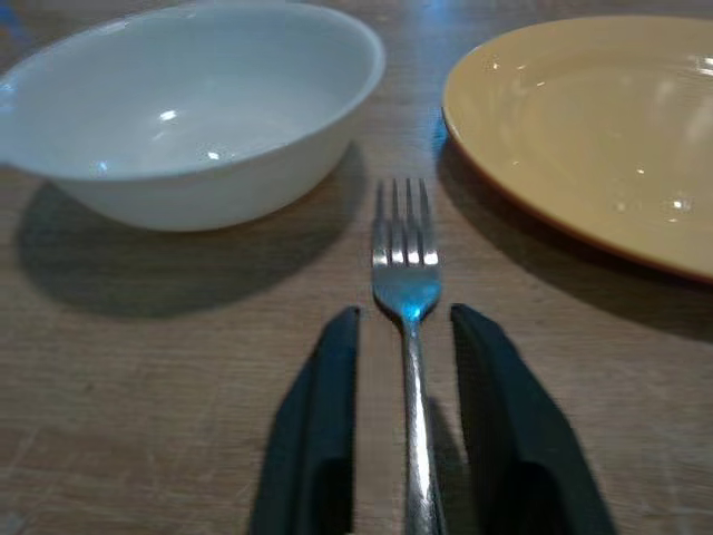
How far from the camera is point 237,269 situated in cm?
16.3

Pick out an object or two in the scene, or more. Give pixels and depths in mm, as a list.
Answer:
- fork (407, 292): 142 mm

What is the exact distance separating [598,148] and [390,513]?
0.170 meters

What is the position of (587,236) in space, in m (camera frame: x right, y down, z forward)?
(0.069, -0.007, 0.133)

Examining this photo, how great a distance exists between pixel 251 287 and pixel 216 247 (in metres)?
0.026

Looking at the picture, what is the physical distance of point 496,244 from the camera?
0.163 metres

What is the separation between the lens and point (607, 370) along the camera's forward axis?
0.417ft

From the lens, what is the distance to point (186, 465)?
0.386 feet

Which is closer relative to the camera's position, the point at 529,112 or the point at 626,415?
the point at 626,415

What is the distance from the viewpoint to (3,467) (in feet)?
0.396

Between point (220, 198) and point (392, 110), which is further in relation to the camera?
point (392, 110)

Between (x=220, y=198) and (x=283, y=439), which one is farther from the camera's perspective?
(x=220, y=198)

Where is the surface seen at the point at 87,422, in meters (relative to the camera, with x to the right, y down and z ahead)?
(-0.077, 0.047, 0.127)

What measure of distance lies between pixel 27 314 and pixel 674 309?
213mm

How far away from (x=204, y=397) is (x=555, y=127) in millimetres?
183

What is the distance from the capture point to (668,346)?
0.131m

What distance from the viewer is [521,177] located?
15.9cm

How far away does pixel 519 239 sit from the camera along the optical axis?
165 mm
